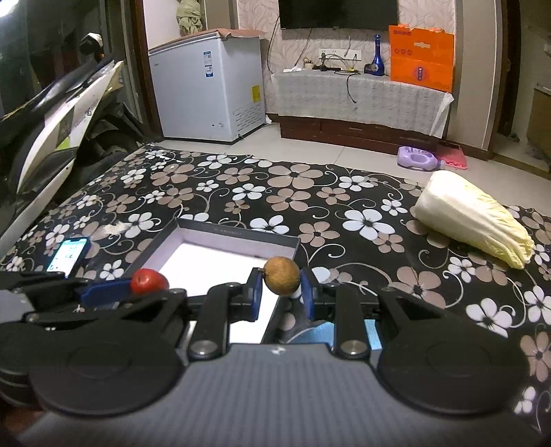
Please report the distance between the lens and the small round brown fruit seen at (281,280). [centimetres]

Approximately 13.0 centimetres

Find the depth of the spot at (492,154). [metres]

Approximately 1.541 metres

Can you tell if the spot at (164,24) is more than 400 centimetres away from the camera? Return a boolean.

False

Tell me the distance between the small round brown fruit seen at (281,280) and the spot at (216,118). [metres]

Approximately 1.876 metres

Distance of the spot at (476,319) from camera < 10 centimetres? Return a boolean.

False

